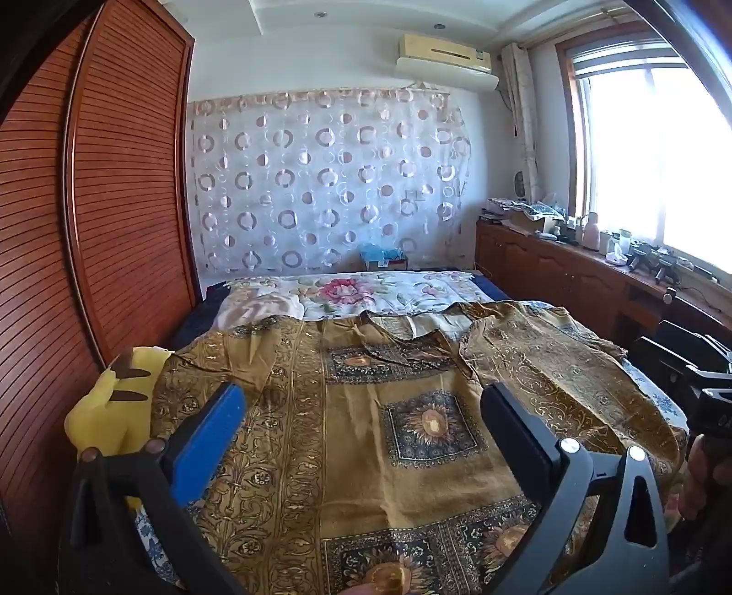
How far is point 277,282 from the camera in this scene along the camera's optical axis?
1.423 meters

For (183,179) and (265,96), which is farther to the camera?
(265,96)

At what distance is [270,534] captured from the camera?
0.151m

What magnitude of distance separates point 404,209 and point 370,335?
187.3cm

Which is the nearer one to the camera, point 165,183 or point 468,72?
point 165,183

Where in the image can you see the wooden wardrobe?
(92, 206)

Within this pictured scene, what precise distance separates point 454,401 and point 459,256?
7.144 ft

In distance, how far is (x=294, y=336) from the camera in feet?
1.321

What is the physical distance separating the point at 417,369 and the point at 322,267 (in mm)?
1902

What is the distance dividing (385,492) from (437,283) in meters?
1.339

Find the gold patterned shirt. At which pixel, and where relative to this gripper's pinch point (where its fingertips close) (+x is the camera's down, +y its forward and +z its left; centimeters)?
(403, 412), offset (7.9, 14.7, -4.1)

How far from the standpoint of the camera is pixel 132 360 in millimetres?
436

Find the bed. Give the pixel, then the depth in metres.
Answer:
(366,293), 1.280 metres

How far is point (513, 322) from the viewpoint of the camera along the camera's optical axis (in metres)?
0.437

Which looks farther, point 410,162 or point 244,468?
point 410,162

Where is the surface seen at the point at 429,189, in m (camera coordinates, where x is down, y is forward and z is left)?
(-0.898, 2.029, -0.512)

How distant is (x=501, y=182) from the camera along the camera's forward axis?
2.103 meters

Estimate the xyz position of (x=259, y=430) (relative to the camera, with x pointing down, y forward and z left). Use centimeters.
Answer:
(12.7, 24.9, 10.5)

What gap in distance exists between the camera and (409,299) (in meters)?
1.245

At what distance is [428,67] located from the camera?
1.485 metres
